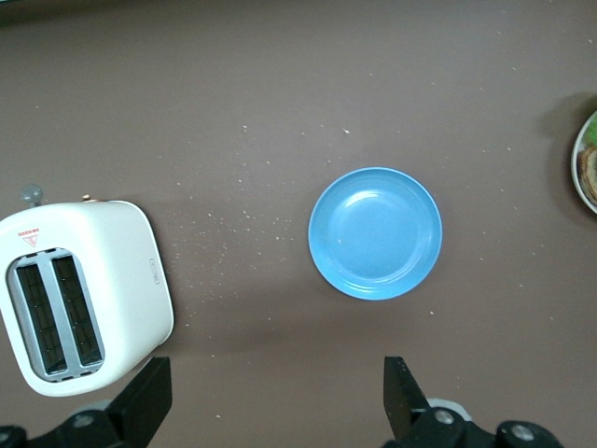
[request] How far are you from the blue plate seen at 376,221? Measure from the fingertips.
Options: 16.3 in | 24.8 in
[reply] 16.3 in
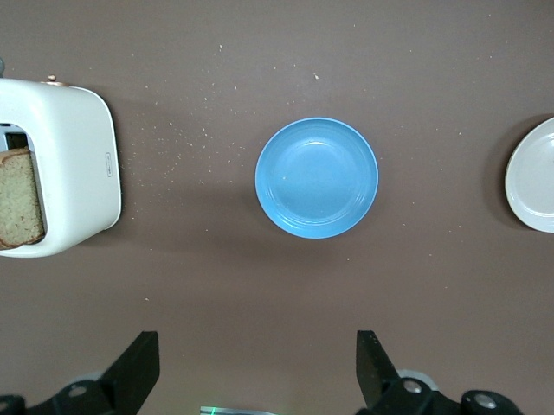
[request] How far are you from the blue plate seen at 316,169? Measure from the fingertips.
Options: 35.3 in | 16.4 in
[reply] 16.4 in
